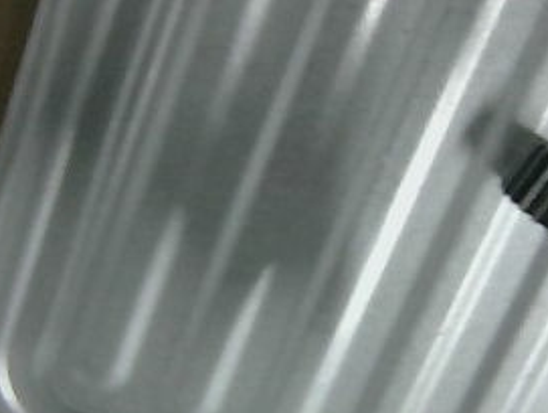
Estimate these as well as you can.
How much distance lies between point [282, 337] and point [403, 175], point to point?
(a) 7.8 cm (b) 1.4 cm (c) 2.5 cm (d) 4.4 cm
d
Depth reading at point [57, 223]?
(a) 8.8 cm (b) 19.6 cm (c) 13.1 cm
b
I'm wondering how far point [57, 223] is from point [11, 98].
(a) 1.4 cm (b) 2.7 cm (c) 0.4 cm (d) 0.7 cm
b
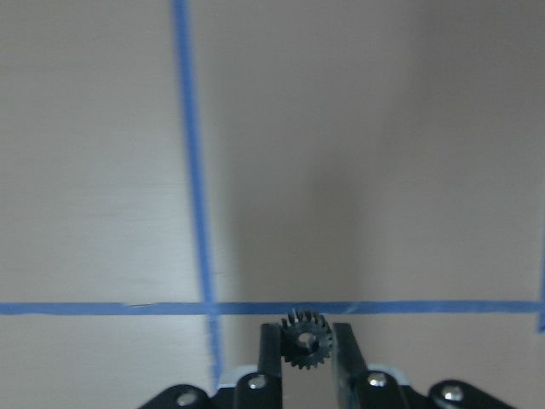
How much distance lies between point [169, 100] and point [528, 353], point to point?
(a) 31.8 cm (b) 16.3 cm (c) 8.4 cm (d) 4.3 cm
a
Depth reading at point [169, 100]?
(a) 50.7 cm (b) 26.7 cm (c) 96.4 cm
b
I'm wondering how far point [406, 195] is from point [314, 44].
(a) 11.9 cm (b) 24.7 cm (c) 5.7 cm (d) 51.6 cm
a
